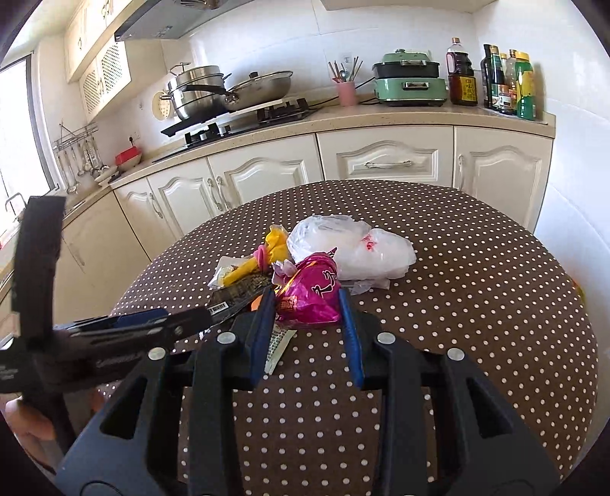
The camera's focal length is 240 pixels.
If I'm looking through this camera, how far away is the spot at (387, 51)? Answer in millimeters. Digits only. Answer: 809
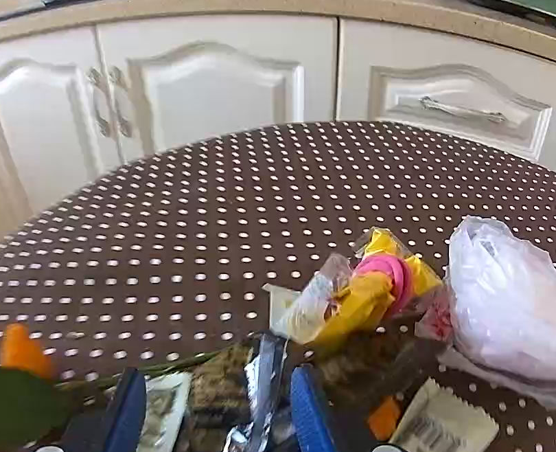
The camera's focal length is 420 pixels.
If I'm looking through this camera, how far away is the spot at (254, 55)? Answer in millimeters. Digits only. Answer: 623
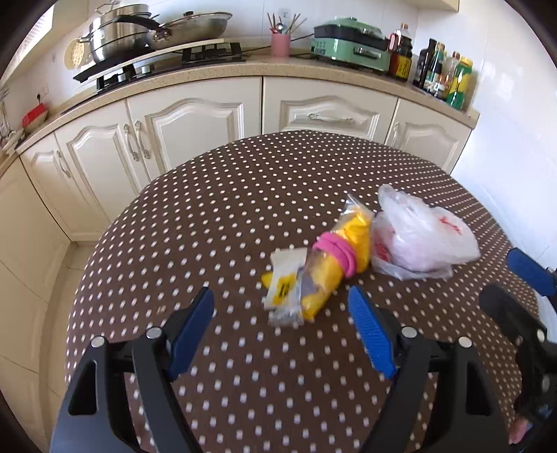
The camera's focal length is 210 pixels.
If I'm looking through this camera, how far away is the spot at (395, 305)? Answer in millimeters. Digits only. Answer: 139
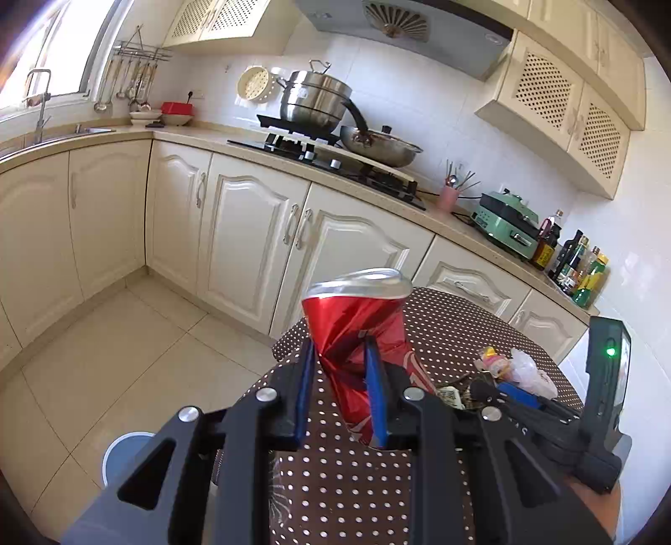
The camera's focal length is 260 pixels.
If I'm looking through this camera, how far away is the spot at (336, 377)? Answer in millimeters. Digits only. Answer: 118
